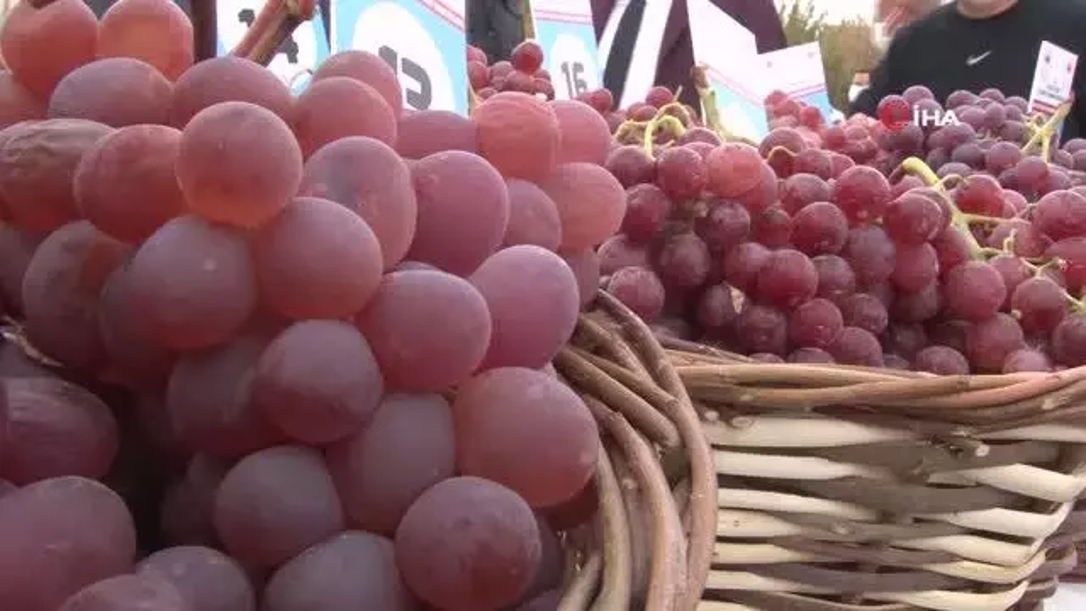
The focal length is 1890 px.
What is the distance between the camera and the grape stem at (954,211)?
About 78.7 centimeters from the camera.

